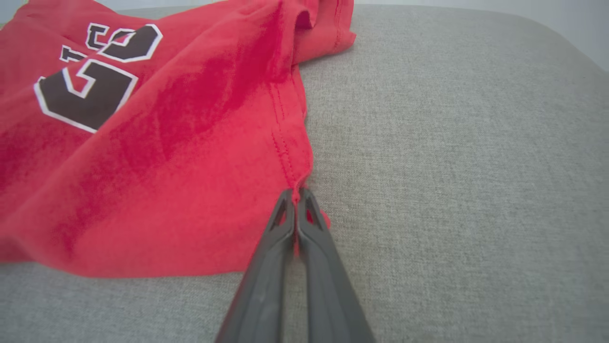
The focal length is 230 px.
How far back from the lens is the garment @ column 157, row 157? 131 millimeters, roughly.
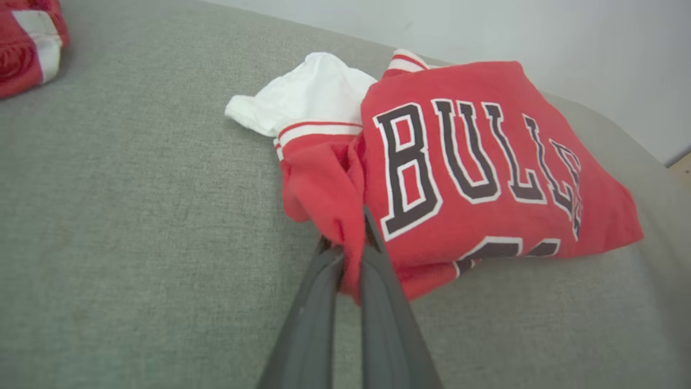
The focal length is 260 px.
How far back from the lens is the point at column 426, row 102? 138 millimeters, roughly.
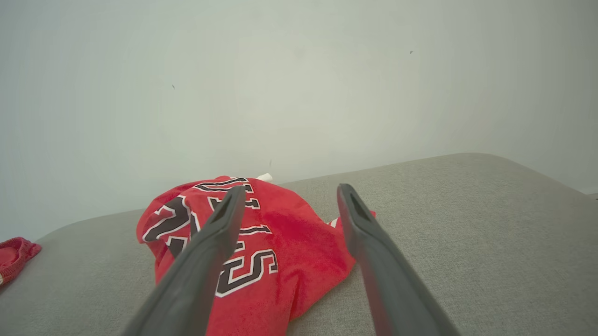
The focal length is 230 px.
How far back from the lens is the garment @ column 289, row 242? 225 millimeters, roughly.
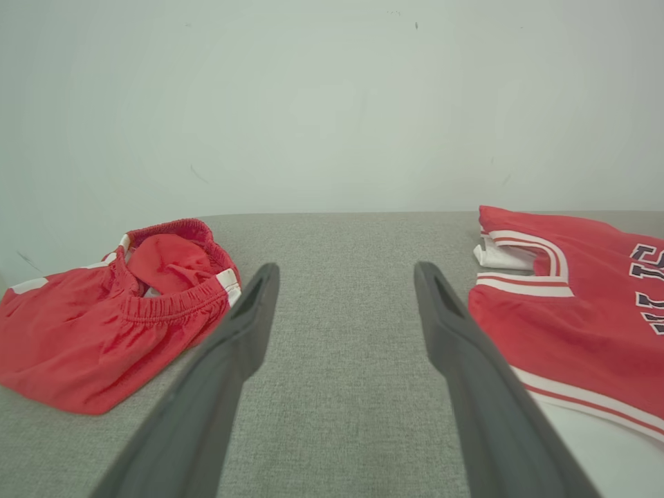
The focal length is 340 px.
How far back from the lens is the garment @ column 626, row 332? 226 millimeters, roughly.
